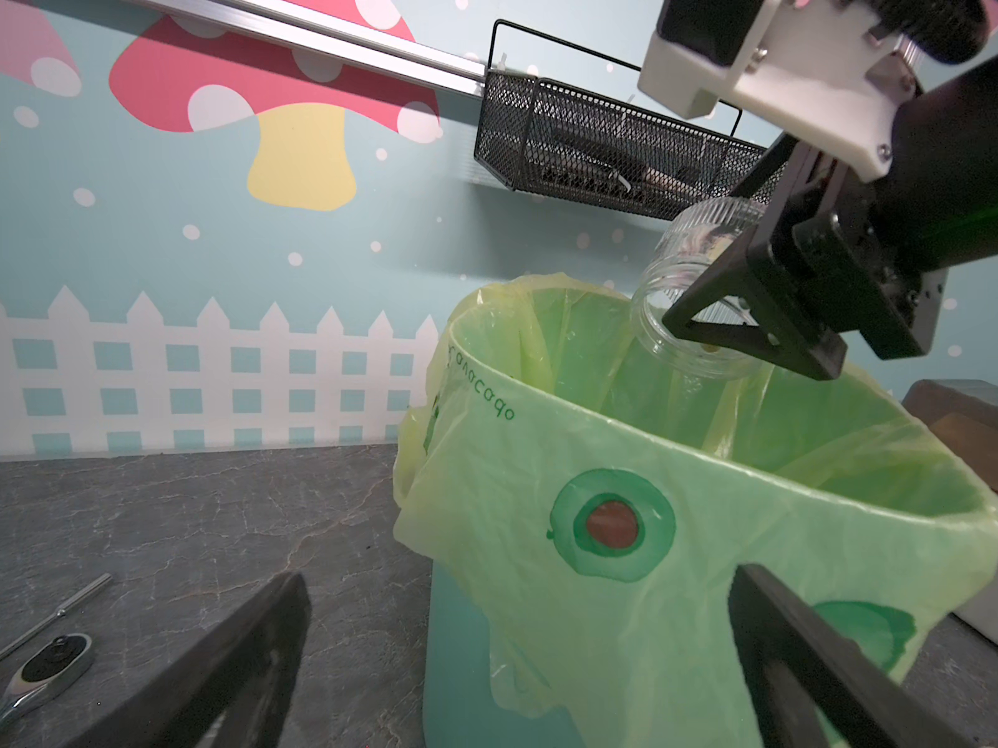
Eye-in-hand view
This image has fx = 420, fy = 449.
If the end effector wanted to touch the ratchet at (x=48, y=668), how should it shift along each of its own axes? 28.2 centimetres left, 18.1 centimetres down and 8.6 centimetres forward, gripper frame.
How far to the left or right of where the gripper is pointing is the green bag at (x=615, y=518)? 3.3 centimetres right or so.
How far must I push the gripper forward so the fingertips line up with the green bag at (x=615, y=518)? 3.8 centimetres forward.
